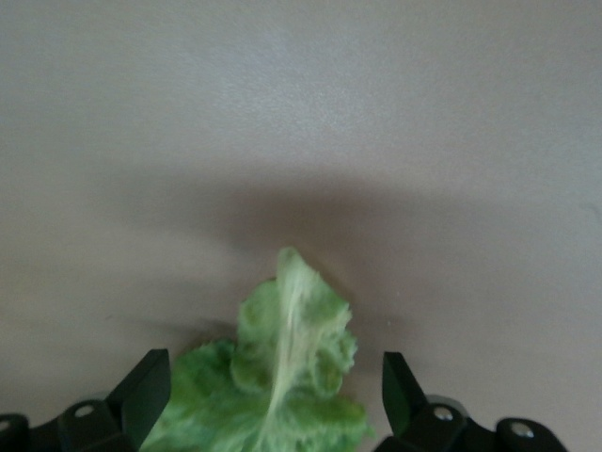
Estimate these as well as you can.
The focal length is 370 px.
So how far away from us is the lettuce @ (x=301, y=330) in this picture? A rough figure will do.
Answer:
7in
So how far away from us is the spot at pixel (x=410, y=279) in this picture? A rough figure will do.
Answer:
7in
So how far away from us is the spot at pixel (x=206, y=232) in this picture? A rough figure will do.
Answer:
7in
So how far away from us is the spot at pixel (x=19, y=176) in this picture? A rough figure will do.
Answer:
7in
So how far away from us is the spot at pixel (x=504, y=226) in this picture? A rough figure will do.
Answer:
7in
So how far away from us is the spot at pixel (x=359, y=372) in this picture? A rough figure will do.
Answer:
8in
